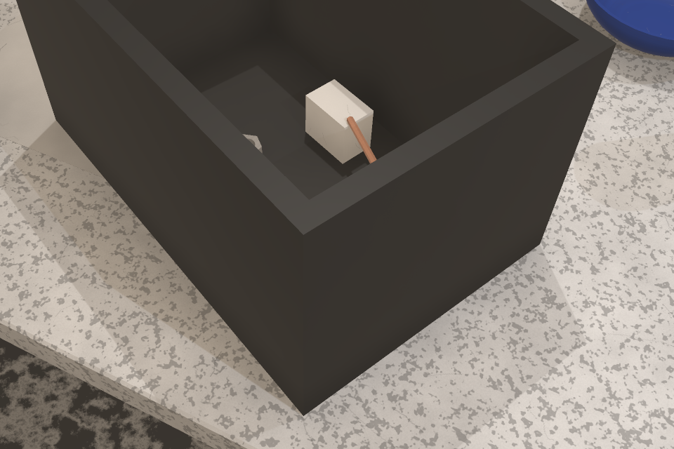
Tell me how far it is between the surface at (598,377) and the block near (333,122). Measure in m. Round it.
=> About 0.24 metres apart.
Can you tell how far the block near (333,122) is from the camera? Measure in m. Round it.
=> The block near (333,122) sits about 0.56 metres away.
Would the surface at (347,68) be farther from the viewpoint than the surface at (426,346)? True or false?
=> True
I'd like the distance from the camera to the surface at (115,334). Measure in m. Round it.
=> Looks like 0.49 metres.
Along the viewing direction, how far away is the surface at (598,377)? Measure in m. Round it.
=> The camera is 0.49 metres from the surface at (598,377).
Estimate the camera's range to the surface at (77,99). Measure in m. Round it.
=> About 0.52 metres.
